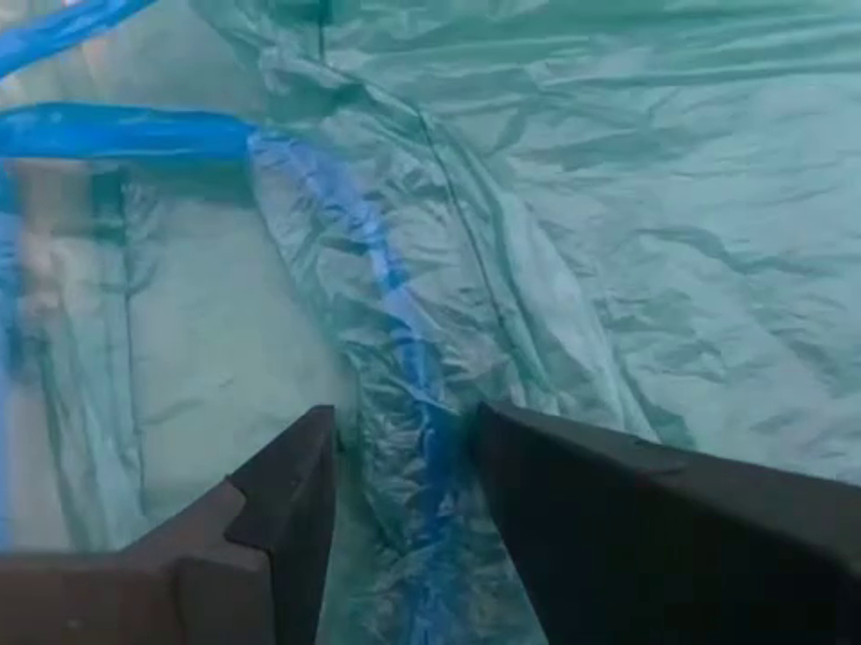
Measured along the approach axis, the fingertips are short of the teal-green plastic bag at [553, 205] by 22 millimetres.
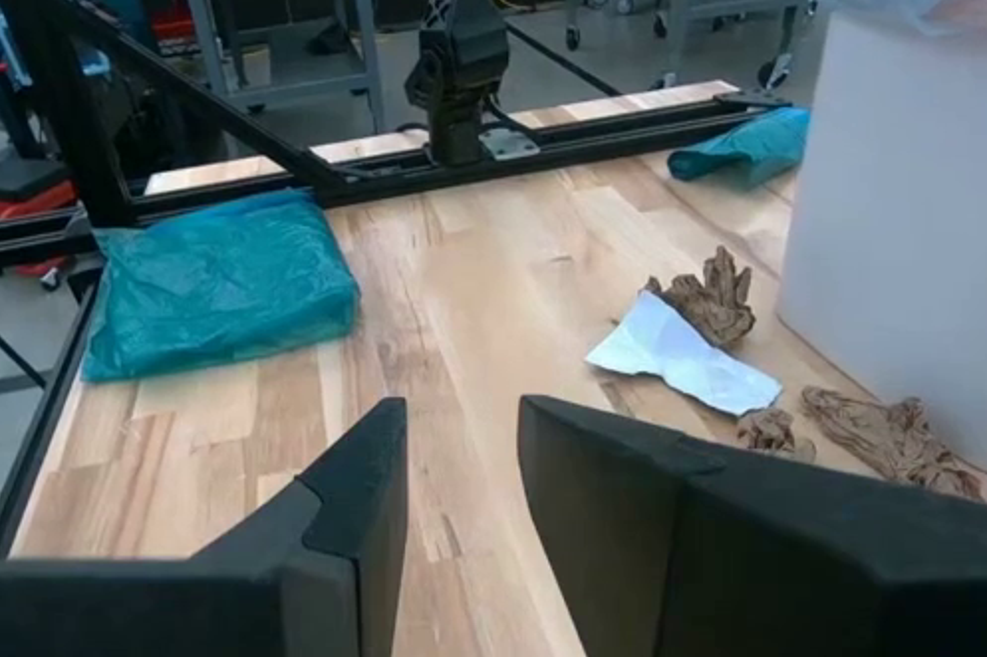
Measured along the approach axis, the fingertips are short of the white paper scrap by 293 millimetres.
